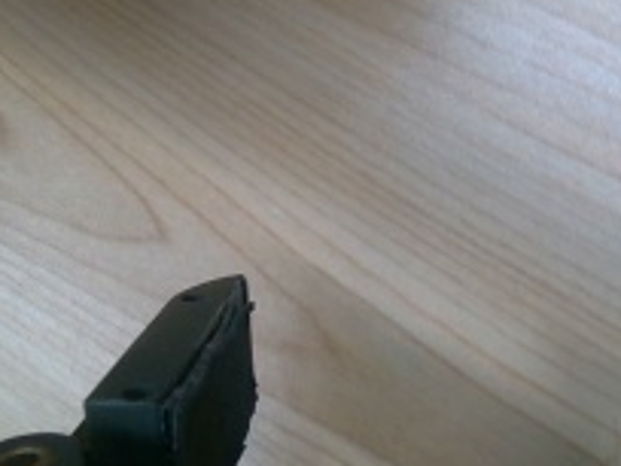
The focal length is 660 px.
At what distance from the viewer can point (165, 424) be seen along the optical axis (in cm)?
6.6

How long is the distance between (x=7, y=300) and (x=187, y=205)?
40 mm

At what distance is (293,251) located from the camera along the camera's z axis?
0.420 ft

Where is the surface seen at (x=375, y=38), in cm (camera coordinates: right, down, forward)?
(1.3, -3.8, 13.3)

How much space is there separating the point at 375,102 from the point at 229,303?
58 millimetres

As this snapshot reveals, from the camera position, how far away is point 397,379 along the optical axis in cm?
12.0

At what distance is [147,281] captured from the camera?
13.2cm

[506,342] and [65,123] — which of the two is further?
[65,123]

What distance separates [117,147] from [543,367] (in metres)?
0.093

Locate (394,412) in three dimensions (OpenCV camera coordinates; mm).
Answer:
(16, 33, 119)

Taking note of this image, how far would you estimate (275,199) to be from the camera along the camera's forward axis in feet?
0.428

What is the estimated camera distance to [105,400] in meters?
0.067

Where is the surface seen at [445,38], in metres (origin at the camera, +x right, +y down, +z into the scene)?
(0.027, -0.038, 0.130)

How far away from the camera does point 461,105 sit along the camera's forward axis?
127mm

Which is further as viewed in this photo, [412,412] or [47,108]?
[47,108]

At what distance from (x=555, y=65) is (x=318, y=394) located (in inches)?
3.06

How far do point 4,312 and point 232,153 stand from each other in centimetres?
5.4

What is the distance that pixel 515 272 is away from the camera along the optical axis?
119 millimetres

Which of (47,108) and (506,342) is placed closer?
(506,342)

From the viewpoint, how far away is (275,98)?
0.440 ft

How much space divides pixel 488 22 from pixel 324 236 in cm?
5.3
